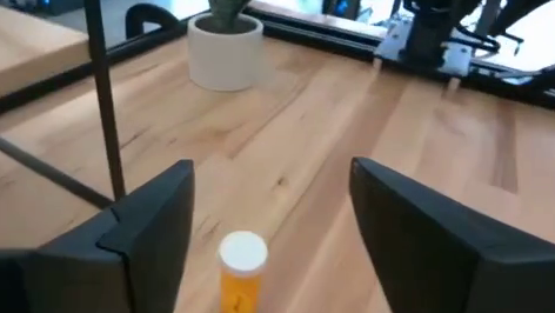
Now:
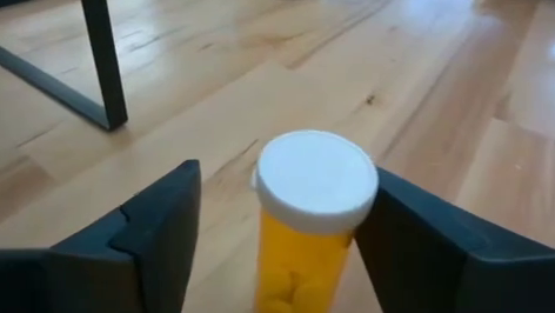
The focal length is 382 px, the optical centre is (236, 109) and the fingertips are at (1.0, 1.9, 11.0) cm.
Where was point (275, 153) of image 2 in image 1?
[227, 243]
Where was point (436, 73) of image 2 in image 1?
[325, 155]
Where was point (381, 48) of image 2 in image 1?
[292, 136]
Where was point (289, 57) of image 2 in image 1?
[230, 147]
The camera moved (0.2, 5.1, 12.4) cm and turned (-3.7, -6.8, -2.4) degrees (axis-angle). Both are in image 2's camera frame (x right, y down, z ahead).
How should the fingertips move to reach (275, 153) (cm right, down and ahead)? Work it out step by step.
Same point in image 1: (227, 243)
Lens distortion: small
With the camera's turn undone = (227, 243) rotated by (3.7, 6.8, 2.4) degrees = (267, 217)
Parallax in y = 217 - 153 = 64 px
Pixels from centre = 217 - 109 = 108 px
Depth = (focal length · move down - pixels from centre · move ahead) / parallax = (382 · 5.1 - 108 · 12.4) / 64 = (1948.2 - 1339.2) / 64 = 609 / 64 = 9.5 cm
Right of the camera = (x - centre x) · depth / focal length = (275 - 236) · 9.5 / 382 = 1.0 cm
Down from the camera = (y - centre y) · depth / focal length = (153 - 109) · 9.5 / 382 = 1.1 cm
Offset = (right, down, depth) - fingertips = (1.0, 1.1, 9.5) - (1.0, 1.9, 11.0) = (0.0, -0.8, -1.5) cm
Between the fingers? maybe
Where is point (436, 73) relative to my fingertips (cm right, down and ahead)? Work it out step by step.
Same point in image 1: (325, 155)
Lens distortion: small
With the camera's turn undone = (325, 155) rotated by (3.7, 6.8, 2.4) degrees = (372, 136)
Parallax in x = 372 - 436 = -64 px
Pixels from centre = 372 - 236 = 136 px
Depth = (focal length · move right - pixels from centre · move ahead) / parallax = (382 · 0.2 - 136 · 12.4) / (-64) = (76.4 - 1686.4) / (-64) = -1610 / (-64) = 25.2 cm
Right of the camera = (x - centre x) · depth / focal length = (436 - 236) · 25.2 / 382 = 13.2 cm
Down from the camera = (y - centre y) · depth / focal length = (73 - 109) · 25.2 / 382 = -2.4 cm
Offset = (right, down, depth) - fingertips = (13.2, -2.4, 25.2) - (1.0, 1.9, 11.0) = (12.2, -4.3, 14.2) cm
Between the fingers? no
